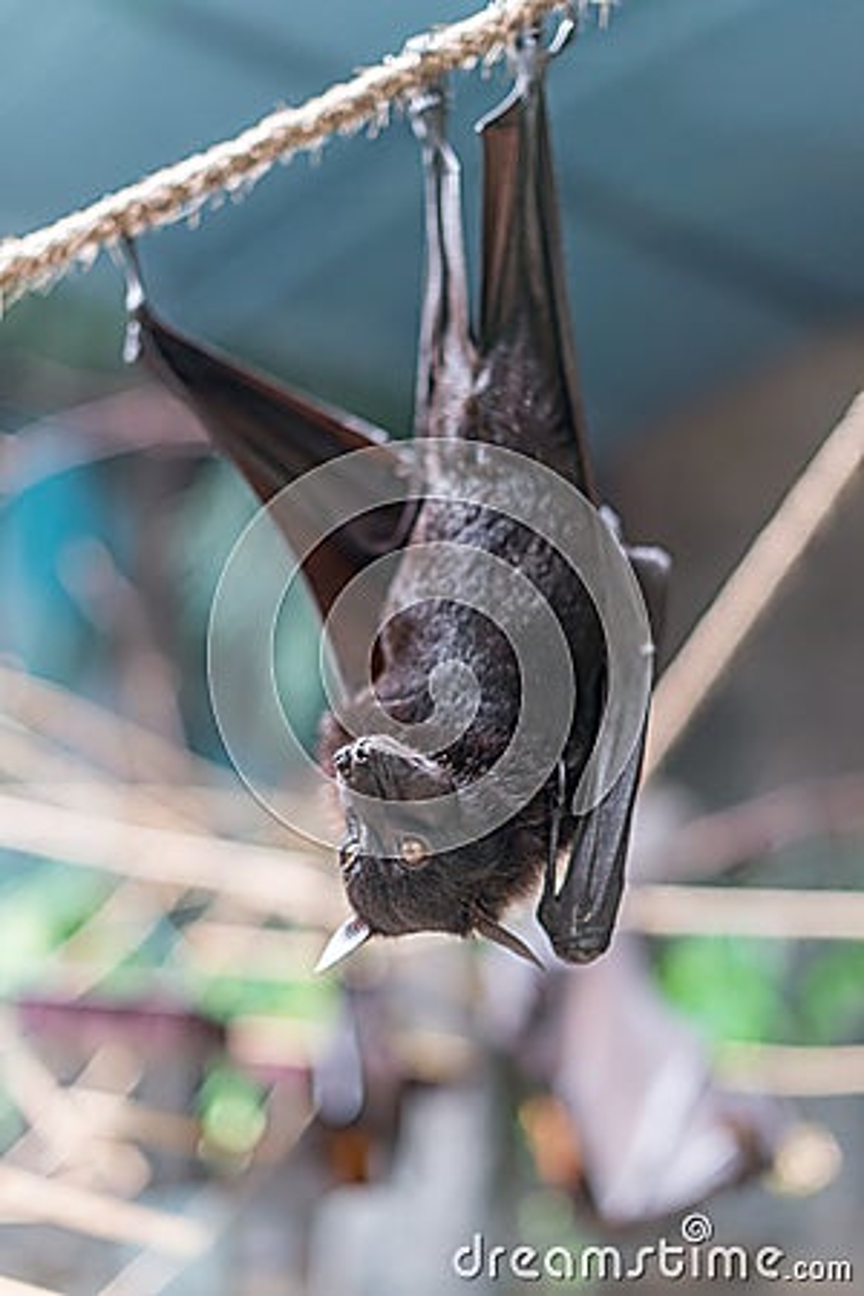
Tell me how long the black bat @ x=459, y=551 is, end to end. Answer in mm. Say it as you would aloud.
Three hundred millimetres
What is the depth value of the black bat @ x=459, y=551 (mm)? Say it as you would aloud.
Nine hundred forty-two millimetres
